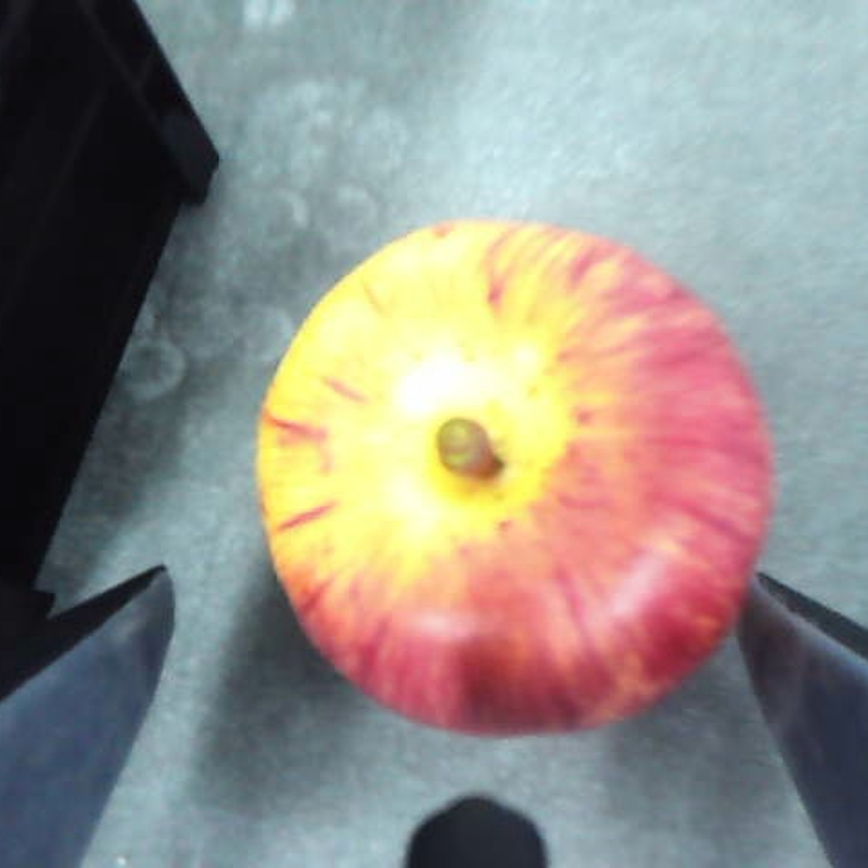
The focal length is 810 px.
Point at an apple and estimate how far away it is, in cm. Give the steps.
Pixel: (516, 474)
Endpoints: (257, 476), (769, 476)
Span in the image = 769 - 257 = 512 px
Real span ≈ 6.5 cm
Depth = focal length * real span / span in the image = 810 * 6.5 / 512 = 10.3 cm
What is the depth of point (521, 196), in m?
0.187
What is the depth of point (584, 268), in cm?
10.5
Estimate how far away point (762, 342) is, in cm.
17.0
